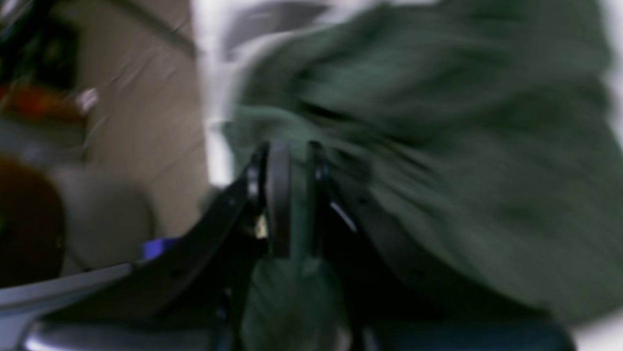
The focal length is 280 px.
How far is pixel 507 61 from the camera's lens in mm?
124

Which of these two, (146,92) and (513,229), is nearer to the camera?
(513,229)

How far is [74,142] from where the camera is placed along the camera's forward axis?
142.8 cm

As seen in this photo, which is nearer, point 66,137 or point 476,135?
point 476,135

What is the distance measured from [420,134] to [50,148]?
1783mm

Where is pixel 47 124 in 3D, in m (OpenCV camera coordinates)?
(-1.310, -0.251, 1.345)

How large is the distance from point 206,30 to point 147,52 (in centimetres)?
136.8

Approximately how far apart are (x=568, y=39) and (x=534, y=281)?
106 mm

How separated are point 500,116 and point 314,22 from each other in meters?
0.13

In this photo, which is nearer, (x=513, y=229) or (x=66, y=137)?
(x=513, y=229)

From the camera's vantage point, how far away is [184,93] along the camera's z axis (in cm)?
120.8

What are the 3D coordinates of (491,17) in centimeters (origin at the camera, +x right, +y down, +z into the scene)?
(8.5, -7.5, 13.0)

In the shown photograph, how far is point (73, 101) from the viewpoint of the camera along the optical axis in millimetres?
1548

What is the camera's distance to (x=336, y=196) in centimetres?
8.4

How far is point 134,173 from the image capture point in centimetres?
130.7

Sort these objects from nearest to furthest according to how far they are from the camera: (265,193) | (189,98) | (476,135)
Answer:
1. (265,193)
2. (476,135)
3. (189,98)

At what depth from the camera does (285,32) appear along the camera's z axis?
19.5 cm

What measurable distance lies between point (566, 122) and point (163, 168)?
53.30 inches

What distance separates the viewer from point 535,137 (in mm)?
121

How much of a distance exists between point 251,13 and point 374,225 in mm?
204

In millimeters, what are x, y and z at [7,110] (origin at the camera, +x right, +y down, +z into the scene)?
(-1382, -297, 1224)

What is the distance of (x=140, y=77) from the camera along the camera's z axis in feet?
4.36

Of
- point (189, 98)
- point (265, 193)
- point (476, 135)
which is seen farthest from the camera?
point (189, 98)
